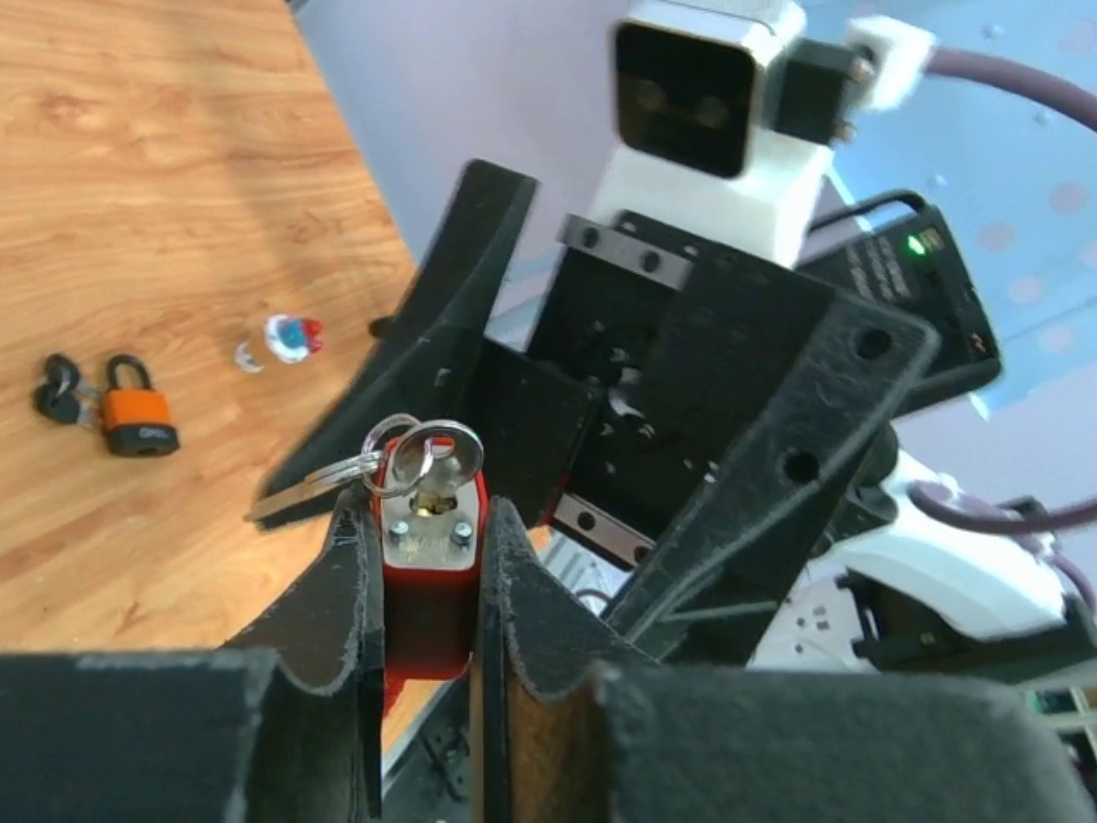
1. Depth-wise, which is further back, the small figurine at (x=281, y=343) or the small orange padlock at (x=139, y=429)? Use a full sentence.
From the camera's viewpoint, the farther of the small figurine at (x=281, y=343) and the small orange padlock at (x=139, y=429) is the small figurine.
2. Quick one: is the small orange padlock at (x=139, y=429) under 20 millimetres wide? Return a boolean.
False
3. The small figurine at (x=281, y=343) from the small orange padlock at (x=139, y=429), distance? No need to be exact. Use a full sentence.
The real-world distance between the small figurine at (x=281, y=343) and the small orange padlock at (x=139, y=429) is approximately 135 millimetres.
